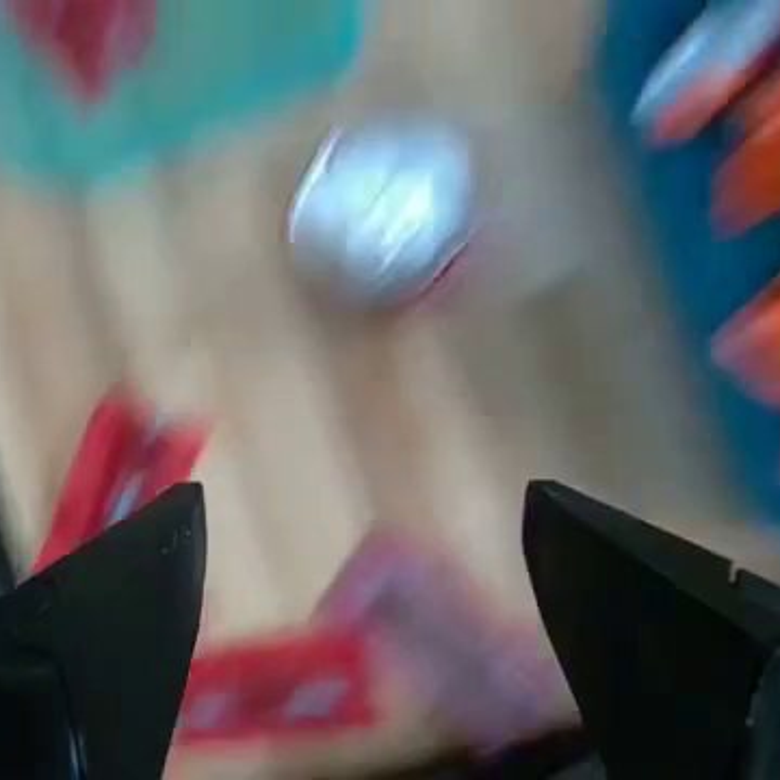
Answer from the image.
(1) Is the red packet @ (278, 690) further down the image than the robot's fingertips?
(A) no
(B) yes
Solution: (B) yes
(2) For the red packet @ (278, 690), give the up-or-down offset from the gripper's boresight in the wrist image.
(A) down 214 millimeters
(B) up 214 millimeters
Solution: (A) down 214 millimeters
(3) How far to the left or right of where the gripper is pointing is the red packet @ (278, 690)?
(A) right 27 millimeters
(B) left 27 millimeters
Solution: (B) left 27 millimeters
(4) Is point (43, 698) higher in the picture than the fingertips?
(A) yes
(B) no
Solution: (B) no
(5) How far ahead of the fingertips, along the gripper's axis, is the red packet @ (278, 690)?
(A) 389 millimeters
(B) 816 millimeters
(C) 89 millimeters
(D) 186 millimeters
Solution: (D) 186 millimeters
